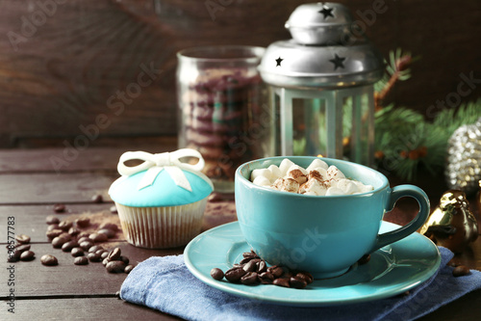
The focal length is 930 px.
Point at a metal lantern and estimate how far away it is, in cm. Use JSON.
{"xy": [322, 85], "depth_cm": 71.4}
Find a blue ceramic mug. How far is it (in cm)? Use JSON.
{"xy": [319, 218], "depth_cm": 54.8}
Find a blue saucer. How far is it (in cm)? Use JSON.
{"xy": [318, 293], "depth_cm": 53.8}
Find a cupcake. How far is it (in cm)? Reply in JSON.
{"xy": [161, 198], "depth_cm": 64.6}
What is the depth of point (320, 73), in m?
0.712
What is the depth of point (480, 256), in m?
0.629
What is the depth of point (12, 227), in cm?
69.2
